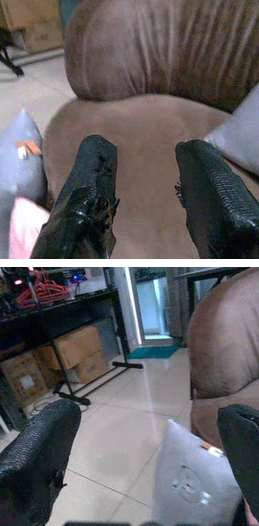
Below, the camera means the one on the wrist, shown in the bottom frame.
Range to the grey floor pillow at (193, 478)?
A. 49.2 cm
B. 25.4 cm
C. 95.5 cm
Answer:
A
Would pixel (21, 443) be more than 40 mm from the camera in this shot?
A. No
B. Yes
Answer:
B
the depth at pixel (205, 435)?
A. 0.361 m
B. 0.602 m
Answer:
B
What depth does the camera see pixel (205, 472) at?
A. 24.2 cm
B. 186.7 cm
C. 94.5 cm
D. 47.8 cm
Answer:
D
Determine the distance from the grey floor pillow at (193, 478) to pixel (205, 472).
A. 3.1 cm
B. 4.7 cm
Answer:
A
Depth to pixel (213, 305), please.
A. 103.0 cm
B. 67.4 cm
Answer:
B
